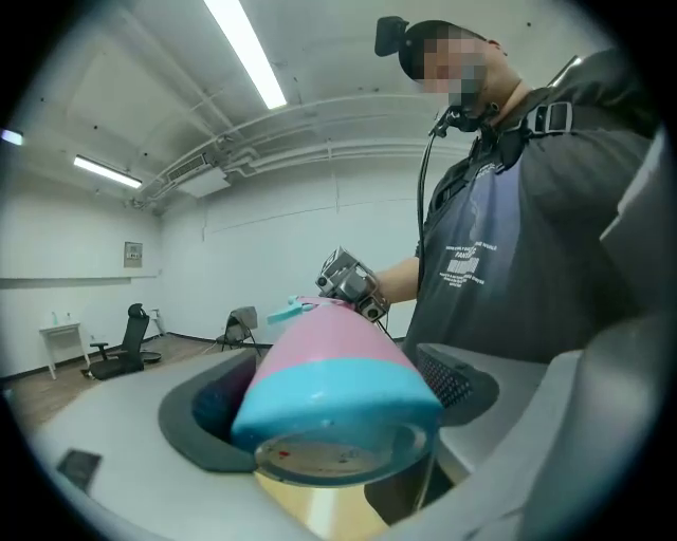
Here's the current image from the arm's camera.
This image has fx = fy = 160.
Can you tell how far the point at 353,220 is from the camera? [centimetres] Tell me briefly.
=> Estimated at 277 cm.
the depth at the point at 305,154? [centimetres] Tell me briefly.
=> 231 cm.
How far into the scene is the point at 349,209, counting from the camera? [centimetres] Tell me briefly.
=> Somewhere near 278 cm.
